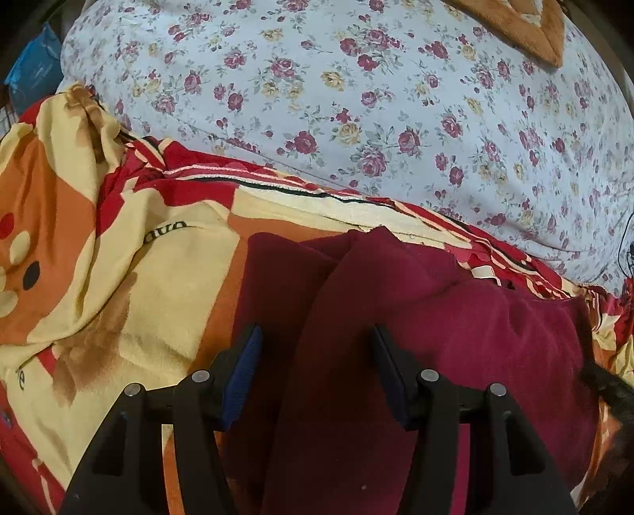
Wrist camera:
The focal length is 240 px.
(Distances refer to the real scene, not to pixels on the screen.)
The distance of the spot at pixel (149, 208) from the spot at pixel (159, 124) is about 16 centimeters.
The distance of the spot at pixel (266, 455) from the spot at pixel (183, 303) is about 11 centimeters.
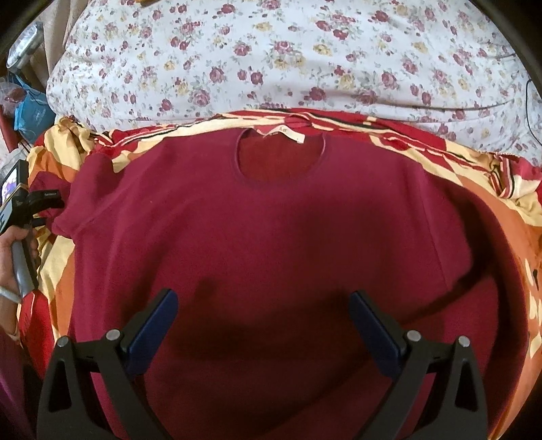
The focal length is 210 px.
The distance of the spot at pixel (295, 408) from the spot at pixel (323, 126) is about 30 centimeters.
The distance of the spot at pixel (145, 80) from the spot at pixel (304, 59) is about 30 centimeters.
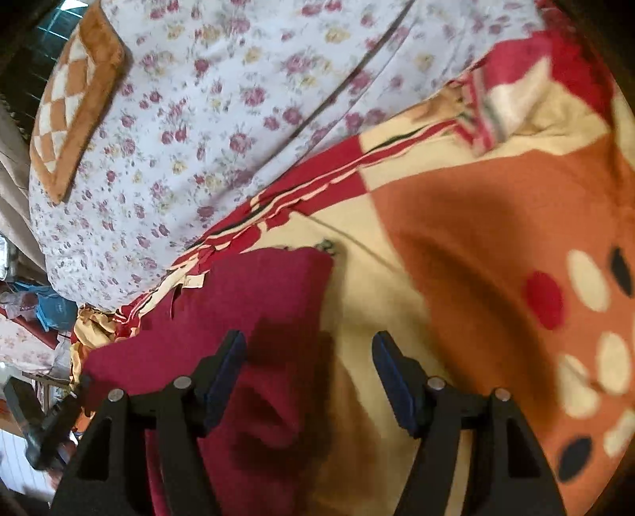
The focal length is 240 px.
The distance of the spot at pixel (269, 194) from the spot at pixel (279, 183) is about 2 centimeters.
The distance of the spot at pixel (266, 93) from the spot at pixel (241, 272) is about 20 centimeters.
